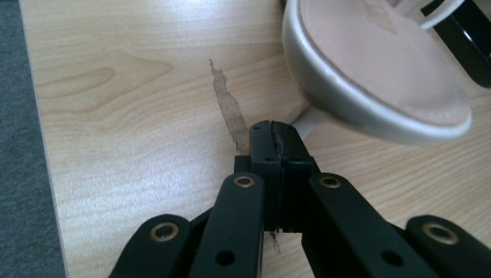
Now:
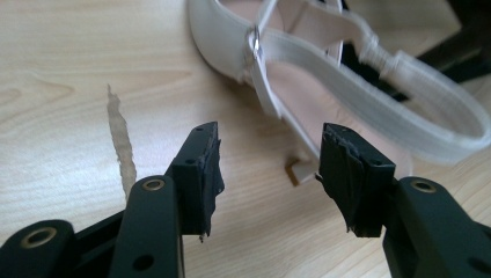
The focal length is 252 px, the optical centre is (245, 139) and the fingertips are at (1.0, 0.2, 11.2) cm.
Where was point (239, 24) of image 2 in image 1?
out of view
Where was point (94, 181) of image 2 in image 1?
[212, 177]
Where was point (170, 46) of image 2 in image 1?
[269, 16]
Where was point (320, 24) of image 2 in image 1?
out of view
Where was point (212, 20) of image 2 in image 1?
out of view
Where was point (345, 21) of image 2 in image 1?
out of view
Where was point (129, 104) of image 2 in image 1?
[237, 81]
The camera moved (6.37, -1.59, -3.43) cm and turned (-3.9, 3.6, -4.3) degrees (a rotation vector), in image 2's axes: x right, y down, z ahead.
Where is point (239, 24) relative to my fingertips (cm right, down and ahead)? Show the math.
Same point in image 1: out of view, so can't triangulate
Estimated depth ≈ 14.5 cm
Right of the camera = (x - centre x) × depth / focal length = (239 - 245) × 14.5 / 252 = -0.3 cm
Down from the camera = (y - centre y) × depth / focal length = (24 - 139) × 14.5 / 252 = -6.6 cm
From the fingertips = (right, down, depth) - fingertips = (-0.3, -6.6, 14.5) - (1.0, 0.2, 11.2) = (-1.3, -6.8, 3.3) cm
Between the fingers? no
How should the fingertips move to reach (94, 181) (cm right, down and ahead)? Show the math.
Same point in image 1: (212, 177)
Lens distortion: small
Corrected for the turn = (212, 177) rotated by (3.9, -3.6, 4.3) degrees = (194, 157)
Disparity in x = 194 - 94 = 100 px
Pixels from centre = 194 - 245 = -51 px
Depth = (focal length × move right - pixels from centre × move ahead) / disparity = (252 × 6.37 - (-51) × (-3.43)) / 100 = (1605.24 - 174.93) / 100 = 1430.31 / 100 = 14.3 cm
Right of the camera = (x - centre x) × depth / focal length = (94 - 245) × 14.3 / 252 = -8.6 cm
Down from the camera = (y - centre y) × depth / focal length = (181 - 139) × 14.3 / 252 = 2.4 cm
From the fingertips = (right, down, depth) - fingertips = (-8.6, 2.4, 14.3) - (1.0, 0.2, 11.2) = (-9.6, 2.2, 3.1) cm
Between the fingers? no
